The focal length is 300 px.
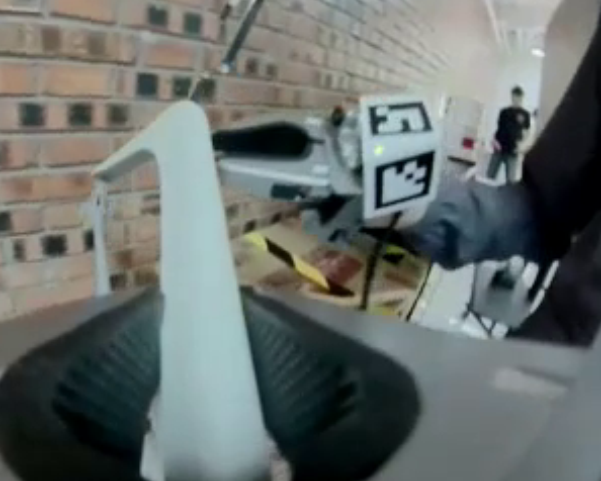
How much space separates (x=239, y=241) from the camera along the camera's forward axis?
0.739m

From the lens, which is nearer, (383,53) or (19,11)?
(19,11)

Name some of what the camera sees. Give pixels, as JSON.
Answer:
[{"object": "hanger", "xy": [199, 302]}]

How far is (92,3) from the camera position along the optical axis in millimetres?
272

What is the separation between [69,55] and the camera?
29.1 centimetres

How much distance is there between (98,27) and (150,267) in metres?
0.509

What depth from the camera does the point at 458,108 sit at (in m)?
1.372

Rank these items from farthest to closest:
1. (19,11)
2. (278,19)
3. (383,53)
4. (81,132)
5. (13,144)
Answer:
(383,53) → (278,19) → (81,132) → (13,144) → (19,11)

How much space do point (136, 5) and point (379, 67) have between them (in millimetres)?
957

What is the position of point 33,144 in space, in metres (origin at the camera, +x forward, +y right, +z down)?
(0.317, -0.390, -0.122)

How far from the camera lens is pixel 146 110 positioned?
440mm

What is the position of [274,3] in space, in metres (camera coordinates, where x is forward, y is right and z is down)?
(0.541, -0.024, -0.514)

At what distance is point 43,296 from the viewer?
459mm

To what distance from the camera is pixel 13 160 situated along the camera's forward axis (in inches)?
11.95

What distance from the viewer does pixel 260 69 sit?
60.3cm

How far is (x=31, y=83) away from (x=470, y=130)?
5.470 ft

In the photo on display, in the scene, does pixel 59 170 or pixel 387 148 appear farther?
pixel 59 170

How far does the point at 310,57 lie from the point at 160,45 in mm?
447
